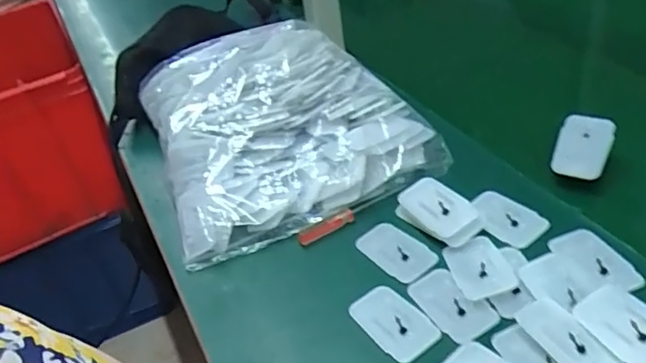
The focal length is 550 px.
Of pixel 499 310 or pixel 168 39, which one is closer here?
pixel 499 310

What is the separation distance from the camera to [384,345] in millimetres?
420

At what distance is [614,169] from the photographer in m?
1.255

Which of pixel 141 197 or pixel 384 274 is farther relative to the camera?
pixel 141 197

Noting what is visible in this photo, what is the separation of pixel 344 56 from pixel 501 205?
0.925 feet

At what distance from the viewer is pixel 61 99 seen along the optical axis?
3.487ft

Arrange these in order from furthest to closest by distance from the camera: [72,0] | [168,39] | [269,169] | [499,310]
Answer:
[72,0], [168,39], [269,169], [499,310]

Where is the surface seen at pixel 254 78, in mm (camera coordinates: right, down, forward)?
(-77, -115, 615)

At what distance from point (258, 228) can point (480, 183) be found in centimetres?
22.4

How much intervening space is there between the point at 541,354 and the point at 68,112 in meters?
0.992

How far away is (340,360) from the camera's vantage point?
0.470 m

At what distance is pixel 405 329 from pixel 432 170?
0.636 ft

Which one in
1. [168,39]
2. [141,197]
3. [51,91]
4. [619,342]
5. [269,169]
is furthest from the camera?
[51,91]

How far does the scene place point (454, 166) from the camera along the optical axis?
22.63 inches

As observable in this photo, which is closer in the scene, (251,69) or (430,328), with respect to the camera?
(430,328)

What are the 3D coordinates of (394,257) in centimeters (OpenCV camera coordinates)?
(6.4, 6.8, 49.0)

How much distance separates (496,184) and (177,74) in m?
0.376

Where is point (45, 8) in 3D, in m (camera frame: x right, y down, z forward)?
(-0.683, -0.426, 1.350)

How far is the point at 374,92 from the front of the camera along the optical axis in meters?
0.632

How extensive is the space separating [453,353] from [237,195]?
0.808 ft

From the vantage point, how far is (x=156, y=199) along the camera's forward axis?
60.1 centimetres

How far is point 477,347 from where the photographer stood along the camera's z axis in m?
0.406

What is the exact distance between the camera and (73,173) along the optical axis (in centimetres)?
116.5
